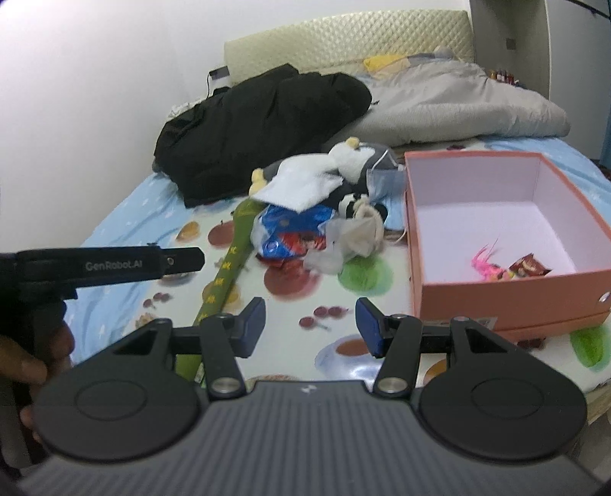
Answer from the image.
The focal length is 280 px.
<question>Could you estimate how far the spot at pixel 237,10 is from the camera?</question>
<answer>157.1 centimetres</answer>
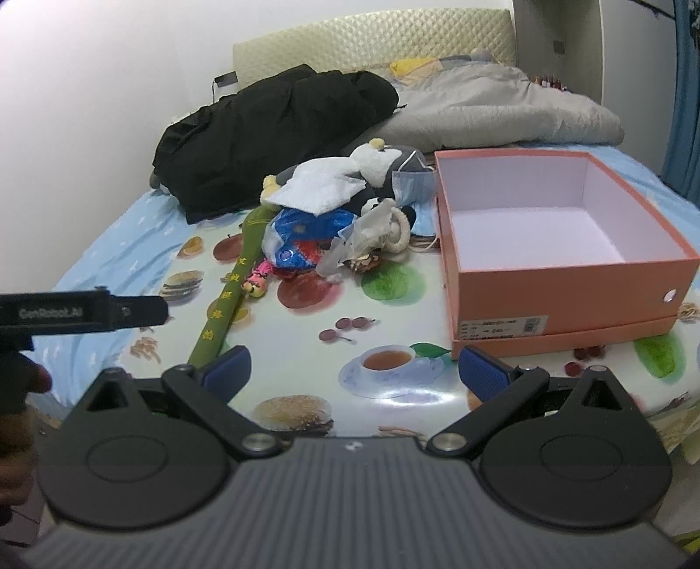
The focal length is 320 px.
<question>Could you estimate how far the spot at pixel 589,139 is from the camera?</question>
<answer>76.4 centimetres</answer>
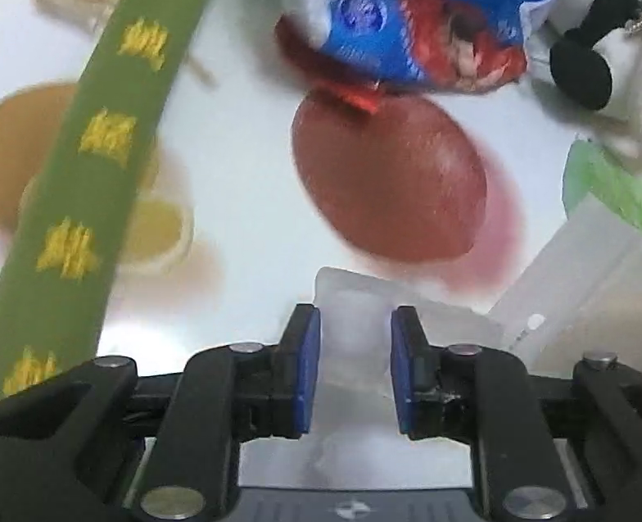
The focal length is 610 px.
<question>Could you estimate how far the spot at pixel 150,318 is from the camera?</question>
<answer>17.8 centimetres</answer>
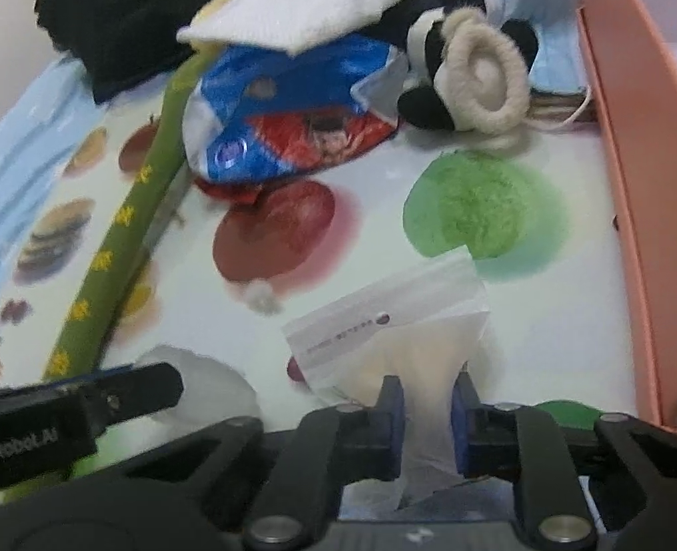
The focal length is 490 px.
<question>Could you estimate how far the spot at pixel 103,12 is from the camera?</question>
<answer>51.7 centimetres</answer>
